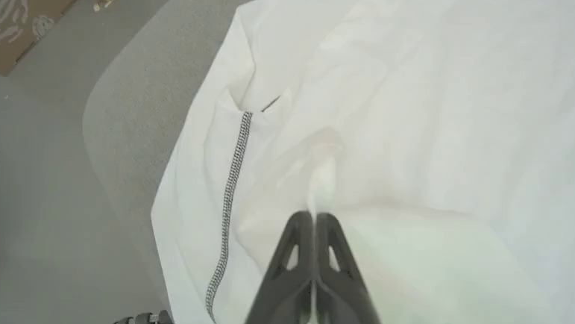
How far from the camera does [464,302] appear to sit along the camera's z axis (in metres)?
0.179

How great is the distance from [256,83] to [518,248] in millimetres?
237

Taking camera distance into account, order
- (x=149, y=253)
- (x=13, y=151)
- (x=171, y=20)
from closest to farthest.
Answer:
(x=149, y=253)
(x=171, y=20)
(x=13, y=151)

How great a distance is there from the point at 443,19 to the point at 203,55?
22.7cm

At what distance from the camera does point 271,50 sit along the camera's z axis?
0.340m

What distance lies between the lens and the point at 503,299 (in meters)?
0.177

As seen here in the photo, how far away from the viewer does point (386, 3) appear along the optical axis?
0.308m

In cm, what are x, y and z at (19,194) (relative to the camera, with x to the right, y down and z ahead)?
(-87.3, 10.6, 120.1)

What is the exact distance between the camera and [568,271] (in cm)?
17.8

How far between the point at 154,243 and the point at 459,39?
0.950 feet

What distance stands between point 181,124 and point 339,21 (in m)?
0.171

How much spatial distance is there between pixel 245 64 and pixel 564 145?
25.6cm

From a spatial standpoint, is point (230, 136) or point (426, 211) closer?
point (426, 211)

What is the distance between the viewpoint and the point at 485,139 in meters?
0.224

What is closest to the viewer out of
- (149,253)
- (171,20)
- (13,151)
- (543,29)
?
(543,29)

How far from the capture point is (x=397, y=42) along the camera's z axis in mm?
285

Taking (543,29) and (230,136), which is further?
(230,136)

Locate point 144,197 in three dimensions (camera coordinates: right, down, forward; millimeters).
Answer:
(-132, 33, 341)

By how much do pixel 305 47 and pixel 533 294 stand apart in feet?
0.813

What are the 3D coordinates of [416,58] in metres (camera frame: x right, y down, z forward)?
(0.095, -0.076, 0.272)

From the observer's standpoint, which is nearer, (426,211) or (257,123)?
(426,211)

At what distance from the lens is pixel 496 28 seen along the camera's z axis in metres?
0.256

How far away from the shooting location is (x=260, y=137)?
0.301 m
